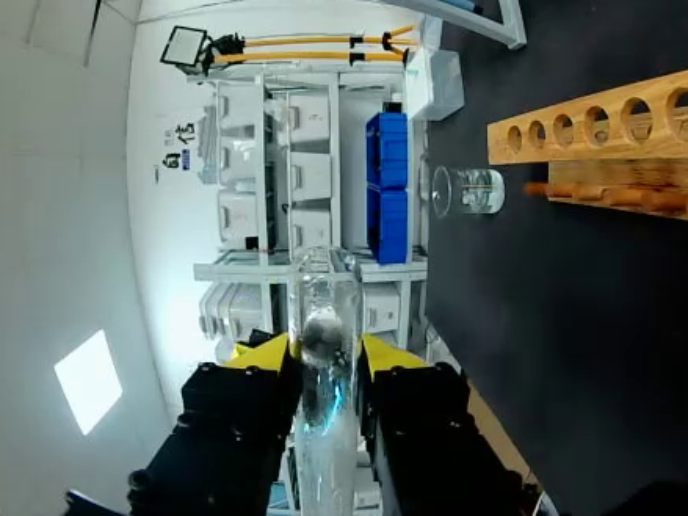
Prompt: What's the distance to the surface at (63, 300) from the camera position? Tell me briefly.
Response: Looks like 1.53 m.

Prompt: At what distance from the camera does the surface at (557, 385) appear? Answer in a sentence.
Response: The depth is 0.27 m.

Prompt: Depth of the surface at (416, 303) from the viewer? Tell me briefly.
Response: Somewhere near 2.32 m.

